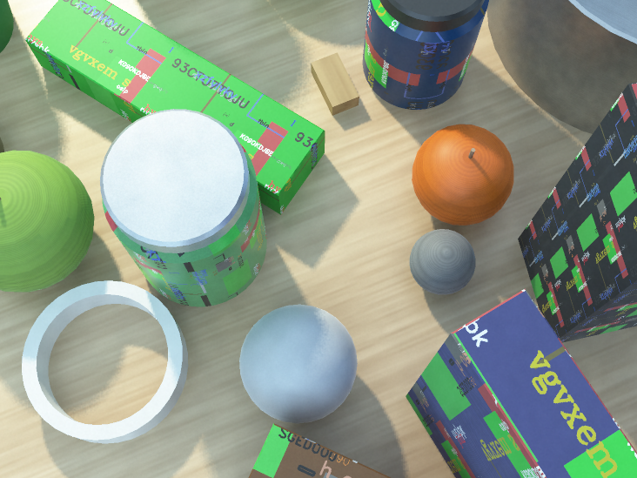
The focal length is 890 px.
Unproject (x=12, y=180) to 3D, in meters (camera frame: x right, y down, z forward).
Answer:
(-0.169, -0.032, 0.492)

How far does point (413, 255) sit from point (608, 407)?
14.8cm

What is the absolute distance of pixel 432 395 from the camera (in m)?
0.453

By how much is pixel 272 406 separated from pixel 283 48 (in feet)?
0.825

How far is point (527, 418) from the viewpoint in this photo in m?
0.341

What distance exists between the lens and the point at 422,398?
1.581ft

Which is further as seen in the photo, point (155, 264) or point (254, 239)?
point (254, 239)

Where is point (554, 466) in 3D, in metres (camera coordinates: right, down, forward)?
(0.089, 0.086, 0.335)

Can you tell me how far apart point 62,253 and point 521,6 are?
0.308 metres

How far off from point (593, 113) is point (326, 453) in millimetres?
275

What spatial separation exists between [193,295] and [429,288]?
0.139m

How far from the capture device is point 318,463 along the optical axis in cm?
45.0

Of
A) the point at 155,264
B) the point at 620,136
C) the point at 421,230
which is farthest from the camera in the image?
the point at 421,230

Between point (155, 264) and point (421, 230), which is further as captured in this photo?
point (421, 230)

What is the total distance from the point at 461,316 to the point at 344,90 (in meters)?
0.165

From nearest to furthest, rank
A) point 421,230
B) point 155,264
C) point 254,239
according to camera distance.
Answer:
1. point 155,264
2. point 254,239
3. point 421,230

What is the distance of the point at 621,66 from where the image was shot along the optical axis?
49.9 cm

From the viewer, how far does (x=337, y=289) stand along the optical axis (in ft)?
1.808

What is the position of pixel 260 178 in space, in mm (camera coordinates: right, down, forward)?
(-35, -37, 534)

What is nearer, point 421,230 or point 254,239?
point 254,239

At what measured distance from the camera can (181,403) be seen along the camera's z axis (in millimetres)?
530

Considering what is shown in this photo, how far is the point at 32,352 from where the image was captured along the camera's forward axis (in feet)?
1.689

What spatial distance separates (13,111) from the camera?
0.587m
